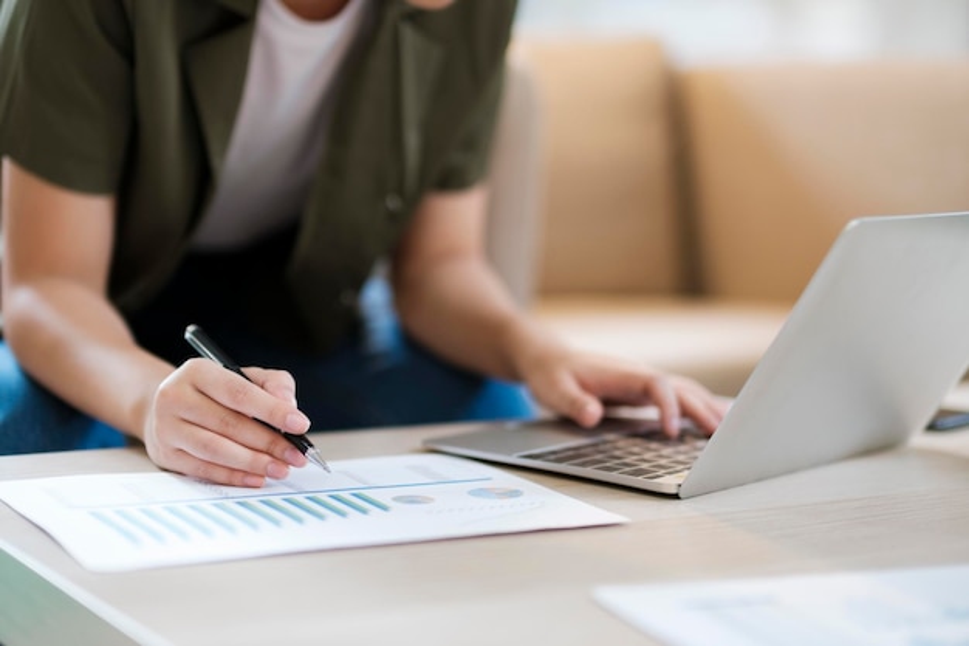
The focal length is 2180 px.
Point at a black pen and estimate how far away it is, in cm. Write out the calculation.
Location: (232, 366)
Edge pixels: (188, 327), (328, 471)
Span in the image = sqrt((328 - 188)^2 + (471 - 327)^2) = 201 px
Real span: about 15.6 cm
Distance from the camera = focal length * real span / span in the image = 2180 * 15.6 / 201 = 169.2 cm
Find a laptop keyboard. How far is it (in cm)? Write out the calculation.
Location: (629, 454)
Edge pixels: (519, 456), (701, 450)
Span in the image = sqrt((701 - 519)^2 + (456 - 450)^2) = 182 px
Real span: about 14.7 cm
Distance from the camera = focal length * real span / span in the image = 2180 * 14.7 / 182 = 176.1 cm
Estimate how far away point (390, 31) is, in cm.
211.7
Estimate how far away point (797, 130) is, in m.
3.427
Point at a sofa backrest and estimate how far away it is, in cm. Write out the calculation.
Location: (607, 168)
Edge pixels: (595, 41), (619, 292)
Span in the image = sqrt((619 - 595)^2 + (292 - 41)^2) = 252 px
Real span: about 41.1 cm
Distance from the camera = focal length * real span / span in the image = 2180 * 41.1 / 252 = 355.5 cm
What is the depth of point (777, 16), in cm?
423.5
